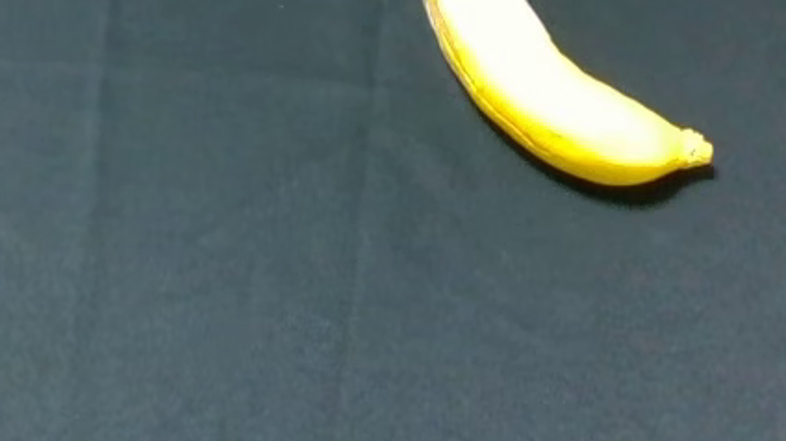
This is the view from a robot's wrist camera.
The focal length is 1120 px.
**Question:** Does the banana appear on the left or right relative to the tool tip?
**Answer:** Right

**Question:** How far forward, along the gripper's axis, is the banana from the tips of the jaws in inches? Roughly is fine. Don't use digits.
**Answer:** Eleven inches

